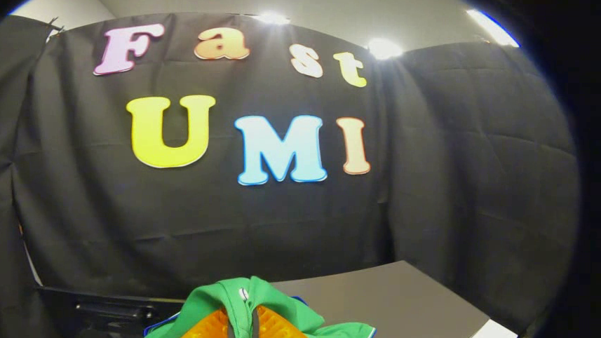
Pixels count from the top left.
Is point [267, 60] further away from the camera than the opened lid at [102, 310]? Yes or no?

Yes.

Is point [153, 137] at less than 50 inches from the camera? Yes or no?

Yes.

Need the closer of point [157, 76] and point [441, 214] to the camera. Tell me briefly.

That's point [157, 76].

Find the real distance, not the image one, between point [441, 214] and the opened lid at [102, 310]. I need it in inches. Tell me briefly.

approx 51.5 inches

